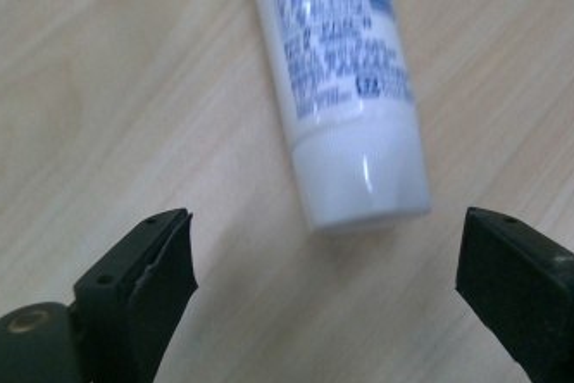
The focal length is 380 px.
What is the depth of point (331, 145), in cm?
10.0
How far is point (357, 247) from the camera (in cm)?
13.6
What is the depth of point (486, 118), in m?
0.143
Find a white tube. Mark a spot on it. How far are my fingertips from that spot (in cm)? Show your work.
Where the fingertips would meet: at (321, 232), depth ≈ 11.4 cm
White tube: at (331, 38), depth ≈ 10.2 cm
Forward = object depth - fingertip depth = 10.2 - 11.4 = -1.2 cm
Right of the fingertips ≈ 0.2 cm
Down from the fingertips ≈ -5.4 cm
Total distance = √(forward² + right² + down²) = √((-1.2)² + 0.2² + (-5.4)²) = 5.5 cm
